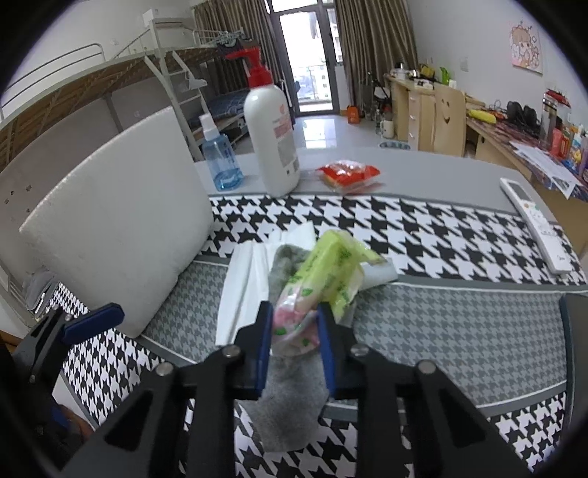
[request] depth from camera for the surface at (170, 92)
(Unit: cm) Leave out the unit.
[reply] 123.8
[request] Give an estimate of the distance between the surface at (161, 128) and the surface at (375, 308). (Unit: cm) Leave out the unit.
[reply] 24.3
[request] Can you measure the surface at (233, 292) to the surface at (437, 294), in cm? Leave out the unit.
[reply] 18.0
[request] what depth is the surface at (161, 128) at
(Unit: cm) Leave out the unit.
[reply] 15.6
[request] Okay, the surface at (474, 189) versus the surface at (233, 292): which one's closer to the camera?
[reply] surface at (233, 292)
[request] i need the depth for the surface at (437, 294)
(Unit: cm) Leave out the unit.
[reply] 16.0
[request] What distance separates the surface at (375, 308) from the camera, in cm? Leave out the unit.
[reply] 16.7
